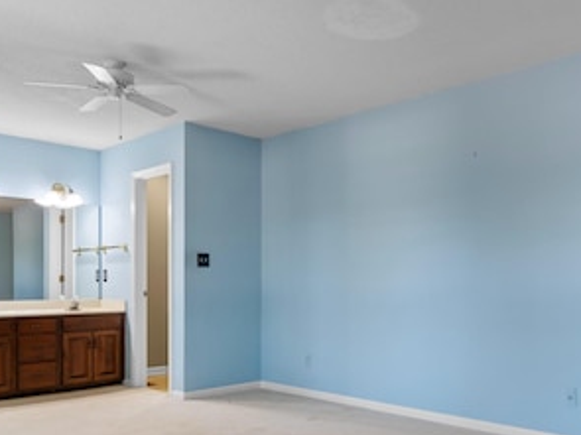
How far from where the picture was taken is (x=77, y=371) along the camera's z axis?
6215 millimetres

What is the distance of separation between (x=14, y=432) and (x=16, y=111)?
2.81 metres

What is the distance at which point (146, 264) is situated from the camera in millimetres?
6862

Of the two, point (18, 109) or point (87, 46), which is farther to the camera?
point (18, 109)

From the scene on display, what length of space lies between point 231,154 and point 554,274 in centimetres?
359

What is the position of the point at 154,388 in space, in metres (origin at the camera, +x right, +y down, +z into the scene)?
(-1.47, 1.88, 6.40)

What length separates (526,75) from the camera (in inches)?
172

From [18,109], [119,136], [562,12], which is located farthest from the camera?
[119,136]

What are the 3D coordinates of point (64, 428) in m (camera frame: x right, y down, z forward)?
(-1.77, 1.66, 4.62)

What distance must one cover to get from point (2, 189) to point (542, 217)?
5303 mm

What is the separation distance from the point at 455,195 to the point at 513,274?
2.66ft

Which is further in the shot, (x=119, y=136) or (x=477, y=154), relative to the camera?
(x=119, y=136)

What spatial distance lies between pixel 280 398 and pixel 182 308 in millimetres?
1316

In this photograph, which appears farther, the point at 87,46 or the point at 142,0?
the point at 87,46

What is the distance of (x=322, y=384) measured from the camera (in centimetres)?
571

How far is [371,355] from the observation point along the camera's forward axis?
17.3ft

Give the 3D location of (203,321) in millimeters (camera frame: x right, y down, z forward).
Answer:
(-862, 1064, 5945)

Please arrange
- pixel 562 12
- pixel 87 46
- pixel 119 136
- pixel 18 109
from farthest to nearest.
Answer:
pixel 119 136
pixel 18 109
pixel 87 46
pixel 562 12

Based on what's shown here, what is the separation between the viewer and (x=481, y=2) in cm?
338

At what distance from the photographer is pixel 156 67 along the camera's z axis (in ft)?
15.0

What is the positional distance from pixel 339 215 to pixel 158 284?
10.2ft

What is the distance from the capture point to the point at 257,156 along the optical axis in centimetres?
668

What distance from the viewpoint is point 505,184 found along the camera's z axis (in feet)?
14.5
